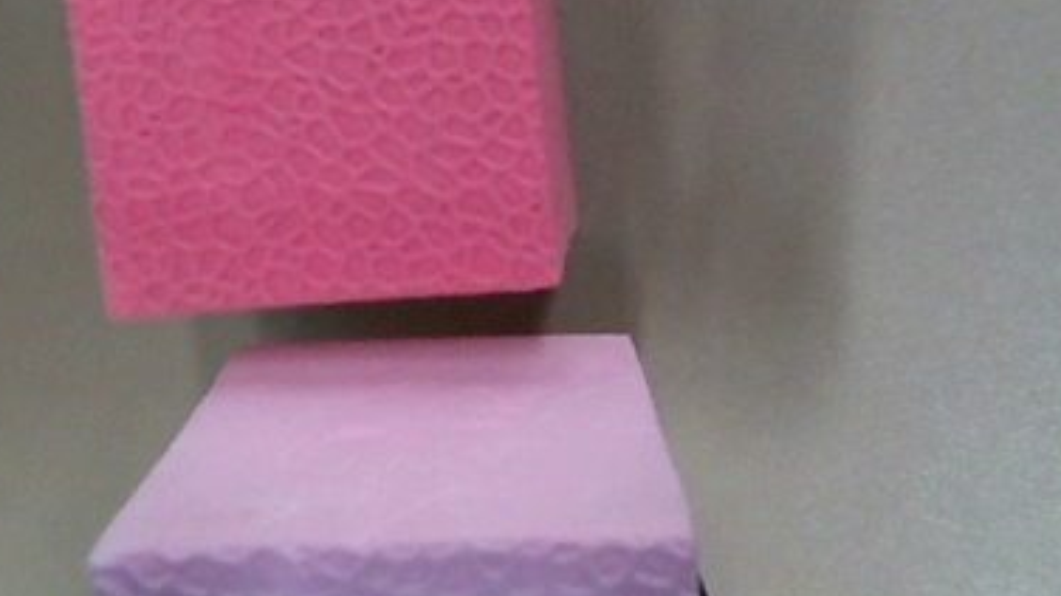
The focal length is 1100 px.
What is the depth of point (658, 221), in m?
0.19
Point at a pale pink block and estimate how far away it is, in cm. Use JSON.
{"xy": [396, 588], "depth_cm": 10.9}
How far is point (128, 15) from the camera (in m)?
0.14
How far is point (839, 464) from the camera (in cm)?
18.8
